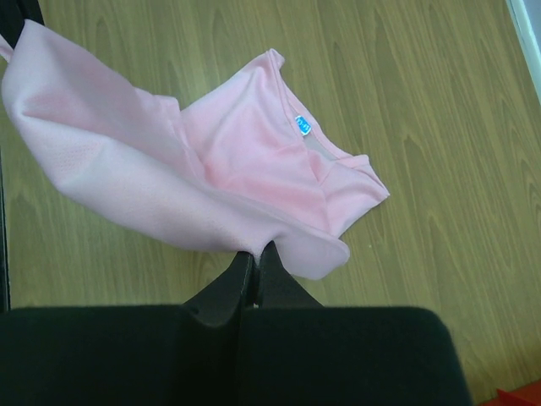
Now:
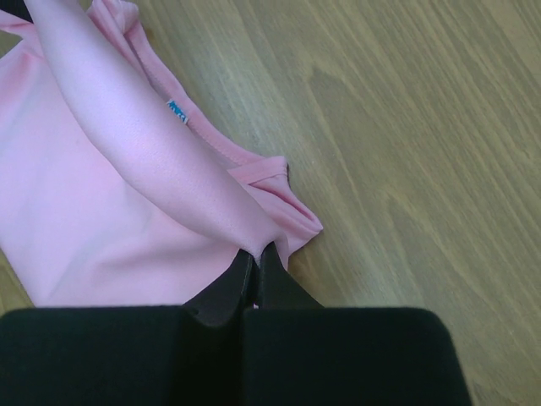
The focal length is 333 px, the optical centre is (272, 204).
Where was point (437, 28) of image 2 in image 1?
[467, 141]
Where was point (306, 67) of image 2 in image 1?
[404, 134]
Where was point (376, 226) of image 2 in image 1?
[421, 228]
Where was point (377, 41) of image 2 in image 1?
[440, 135]
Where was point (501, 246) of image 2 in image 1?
[476, 258]
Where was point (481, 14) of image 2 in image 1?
[487, 142]
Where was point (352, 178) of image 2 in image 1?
[415, 200]
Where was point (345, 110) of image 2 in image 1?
[418, 163]
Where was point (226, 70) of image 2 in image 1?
[364, 119]
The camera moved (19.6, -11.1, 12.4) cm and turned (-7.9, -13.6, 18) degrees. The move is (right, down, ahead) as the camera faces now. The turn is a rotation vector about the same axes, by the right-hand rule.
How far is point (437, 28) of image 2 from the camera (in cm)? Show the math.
Match in image 1: (467, 141)
Lens distortion: small
Without the rotation = (467, 141) rotated by (7.9, 13.6, -18) degrees = (560, -12)
Shift in x = 560 - 437 = 123 px
Pixels from centre = 560 - 272 = 288 px
Depth = (focal length * move right - pixels from centre * move ahead) / shift = (333 * 19.6 - 288 * 12.4) / 123 = (6526.8 - 3571.2) / 123 = 2955.6 / 123 = 24.0 cm
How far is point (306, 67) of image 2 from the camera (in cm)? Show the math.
Match in image 1: (404, 134)
Lens distortion: small
Without the rotation = (404, 134) rotated by (7.9, 13.6, -18) degrees = (473, 13)
Shift in x = 473 - 306 = 167 px
Pixels from centre = 473 - 272 = 201 px
Depth = (focal length * move right - pixels from centre * move ahead) / shift = (333 * 19.6 - 201 * 12.4) / 167 = (6526.8 - 2492.4) / 167 = 4034.4 / 167 = 24.2 cm
